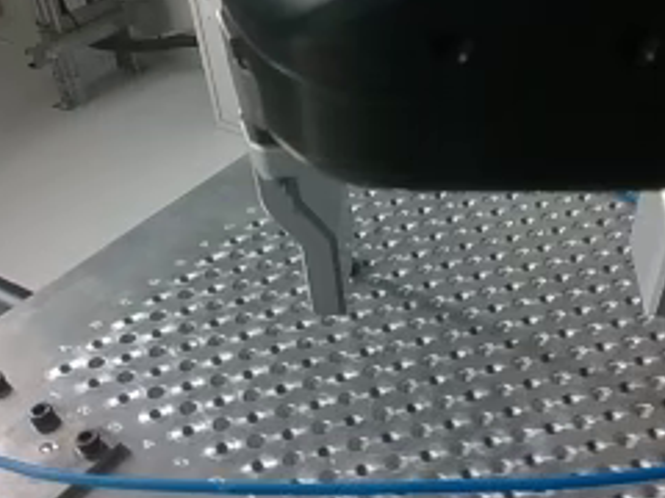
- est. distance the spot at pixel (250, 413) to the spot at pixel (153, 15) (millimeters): 2081
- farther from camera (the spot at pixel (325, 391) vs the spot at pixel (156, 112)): spot at pixel (156, 112)
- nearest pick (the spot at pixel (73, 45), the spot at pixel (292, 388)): spot at pixel (292, 388)
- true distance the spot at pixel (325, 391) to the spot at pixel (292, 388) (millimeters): 16
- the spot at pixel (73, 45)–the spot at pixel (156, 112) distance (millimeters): 243
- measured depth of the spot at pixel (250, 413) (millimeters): 393
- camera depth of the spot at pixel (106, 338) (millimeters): 445
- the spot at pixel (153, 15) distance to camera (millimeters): 2306
